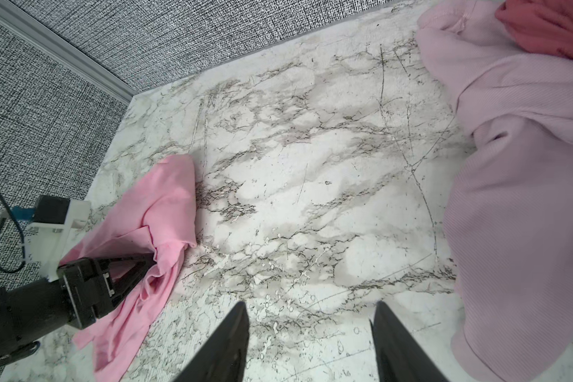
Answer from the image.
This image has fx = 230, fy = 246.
> Compute the depth of the pale dusty-pink cloth at <548, 223> in camera coordinates. In millimeters, please. No need to be exact. Spell it out.
One hundred sixty-one millimetres
> Figure out whether the pale dusty-pink cloth at <548, 223> lies left or right of the hand.
Right
